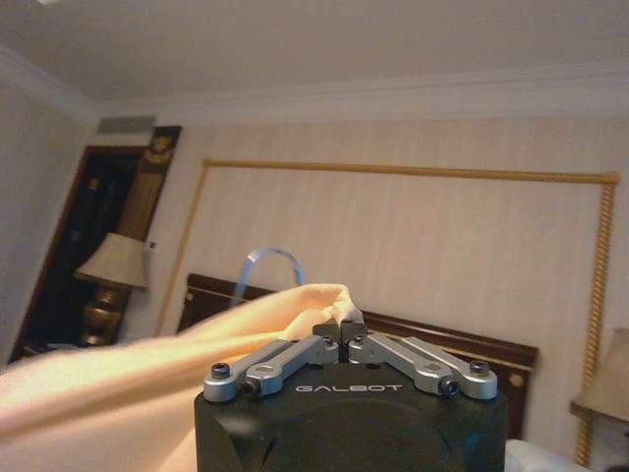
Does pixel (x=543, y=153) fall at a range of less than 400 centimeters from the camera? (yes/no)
yes
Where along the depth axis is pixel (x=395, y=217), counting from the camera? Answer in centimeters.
207.1 centimeters
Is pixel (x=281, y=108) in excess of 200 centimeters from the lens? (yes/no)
yes
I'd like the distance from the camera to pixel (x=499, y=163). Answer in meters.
1.911 meters
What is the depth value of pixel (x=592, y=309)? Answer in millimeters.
1591 millimeters
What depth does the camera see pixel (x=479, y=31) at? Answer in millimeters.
1770 millimeters
